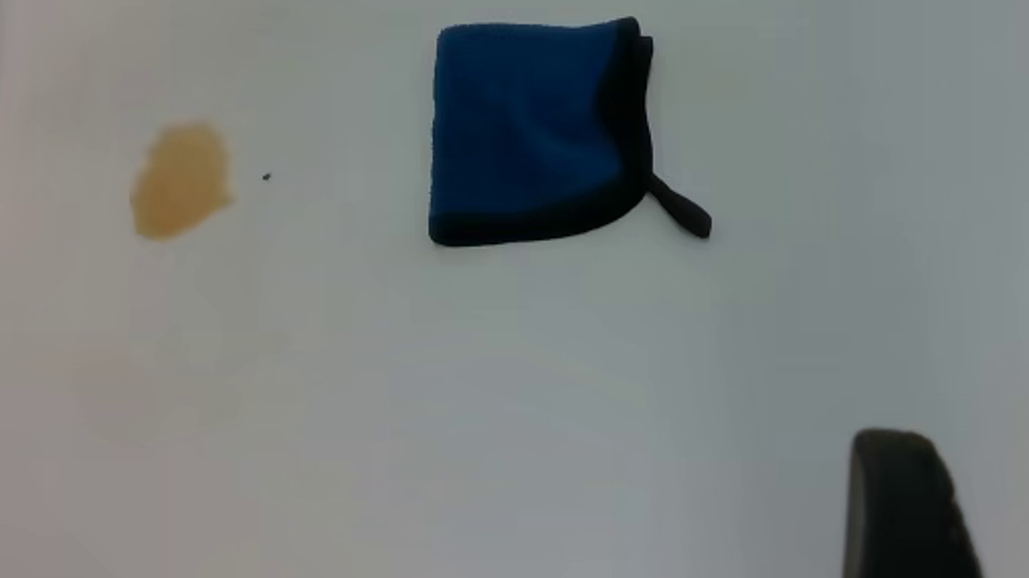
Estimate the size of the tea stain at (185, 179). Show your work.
Real size ≈ 4.6 cm
Edge pixels: (133, 187), (227, 174)
Apparent size = √((227 − 133)² + (187 − 174)²) = 95 px
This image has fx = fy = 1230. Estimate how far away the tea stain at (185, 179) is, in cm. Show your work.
Distance = focal length × real size / apparent size = 1230 × 4.6 / 95 = 59.6 cm
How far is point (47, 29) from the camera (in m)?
0.671
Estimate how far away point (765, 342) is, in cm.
53.1
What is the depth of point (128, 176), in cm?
60.9
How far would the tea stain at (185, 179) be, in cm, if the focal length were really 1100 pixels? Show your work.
Distance = focal length × real size / apparent size = 1100 × 4.6 / 95 = 53.3 cm
